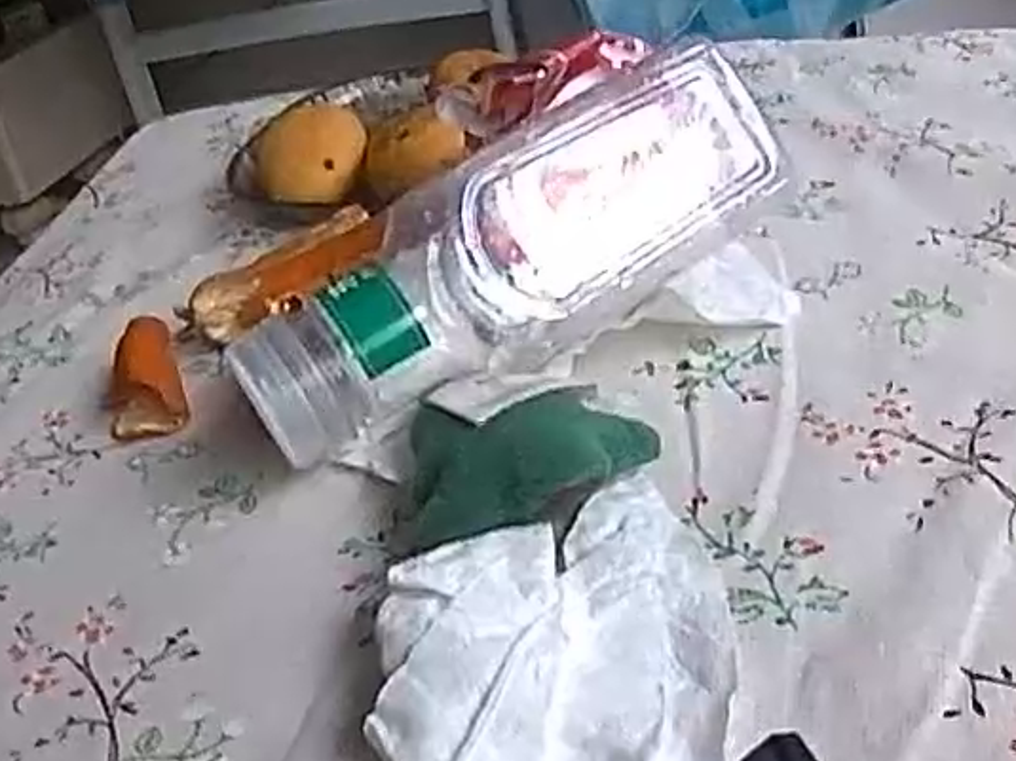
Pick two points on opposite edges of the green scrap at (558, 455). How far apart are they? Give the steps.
True span ≈ 6.5 cm
Edge pixels: (404, 485), (660, 436)
Span in the image = √((660 - 404)² + (485 - 436)²) = 261 px
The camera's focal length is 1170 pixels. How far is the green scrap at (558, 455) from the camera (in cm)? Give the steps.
Distance = focal length · true span / span in the image = 1170 · 6.5 / 261 = 29.1 cm
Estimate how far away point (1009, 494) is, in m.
0.24
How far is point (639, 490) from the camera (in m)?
0.29
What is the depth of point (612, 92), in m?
0.30
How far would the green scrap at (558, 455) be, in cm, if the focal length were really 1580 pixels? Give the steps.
Distance = focal length · true span / span in the image = 1580 · 6.5 / 261 = 39.3 cm
